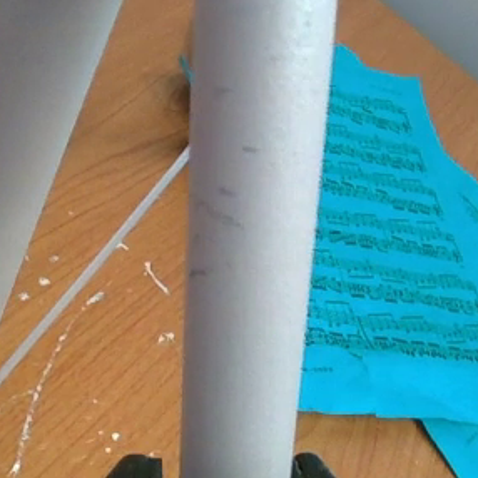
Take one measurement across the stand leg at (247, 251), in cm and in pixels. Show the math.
Physical size: about 1.2 cm
Opposite edges: (189, 246), (311, 258)
Apparent size = sqrt((311 - 189)^2 + (258 - 246)^2) = 123 px
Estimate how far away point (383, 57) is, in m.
0.552
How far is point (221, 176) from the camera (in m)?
0.061
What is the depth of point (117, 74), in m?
0.397
